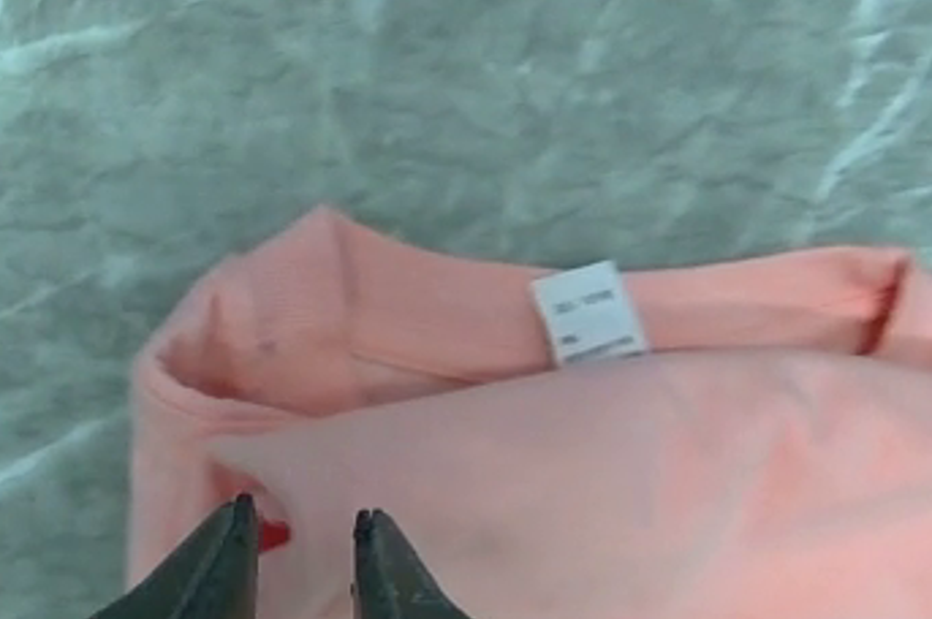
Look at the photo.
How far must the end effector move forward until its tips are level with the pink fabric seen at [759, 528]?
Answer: 5.5 centimetres from the fingertips.
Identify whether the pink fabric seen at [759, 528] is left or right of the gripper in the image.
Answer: right
